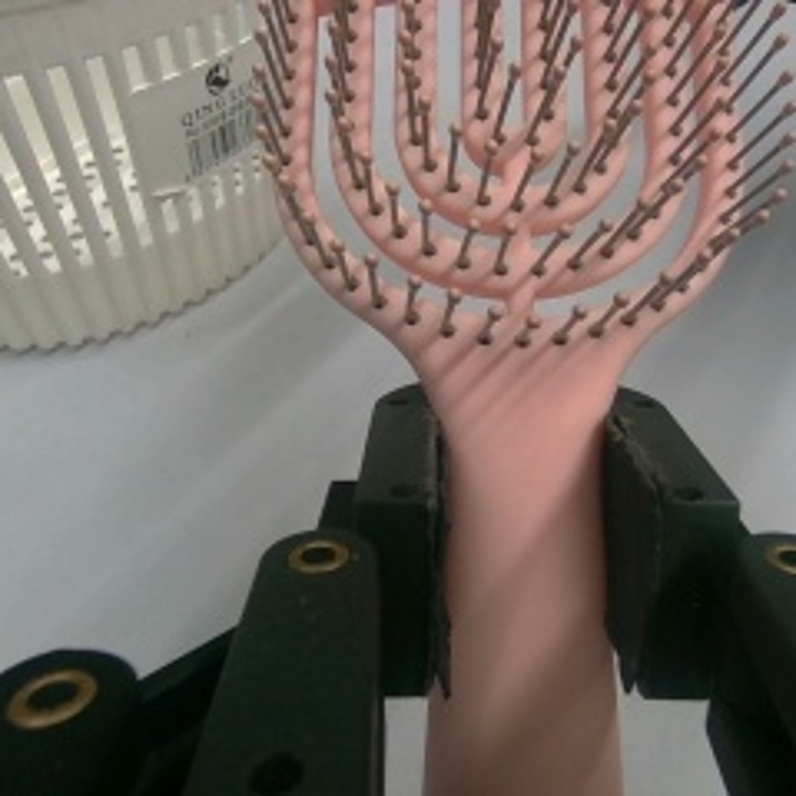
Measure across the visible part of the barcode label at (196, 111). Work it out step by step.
Actual size ≈ 2.6 cm
Opposite edges: (179, 74), (221, 165)
Size in the image = sqrt((221 - 179)^2 + (165 - 74)^2) = 100 px
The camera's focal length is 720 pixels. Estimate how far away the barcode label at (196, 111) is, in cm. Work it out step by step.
Distance = focal length * actual size / size in the image = 720 * 2.6 / 100 = 18.7 cm
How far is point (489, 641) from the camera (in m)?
0.08
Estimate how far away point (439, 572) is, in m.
0.08
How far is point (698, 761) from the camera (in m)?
0.16
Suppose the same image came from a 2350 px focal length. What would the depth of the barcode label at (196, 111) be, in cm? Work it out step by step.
Distance = focal length * actual size / size in the image = 2350 * 2.6 / 100 = 61.1 cm
